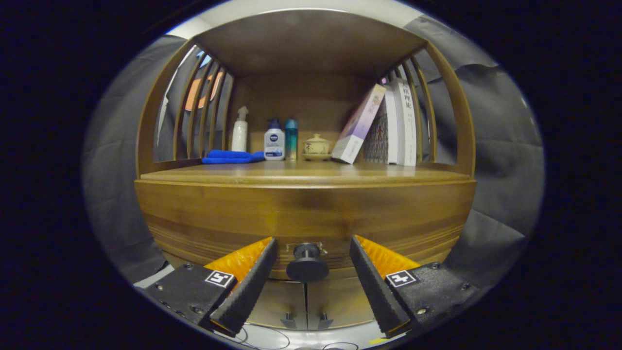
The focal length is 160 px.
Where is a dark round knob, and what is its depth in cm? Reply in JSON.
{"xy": [307, 269], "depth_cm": 10.6}
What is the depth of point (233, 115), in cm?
43.8
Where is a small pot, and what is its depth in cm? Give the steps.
Pixel: (316, 145)
Edge pixels: (303, 144), (329, 144)
Size in pixels = 329 - 303 = 26 px
True size ~ 6.8 cm
Depth = focal length * true size / size in pixels = 160 * 6.8 / 26 = 41.8 cm
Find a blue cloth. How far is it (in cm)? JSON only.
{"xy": [219, 157], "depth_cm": 31.8}
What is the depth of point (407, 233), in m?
0.151
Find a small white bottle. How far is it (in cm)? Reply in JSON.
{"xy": [240, 127], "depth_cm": 40.9}
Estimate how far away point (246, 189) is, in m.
0.129
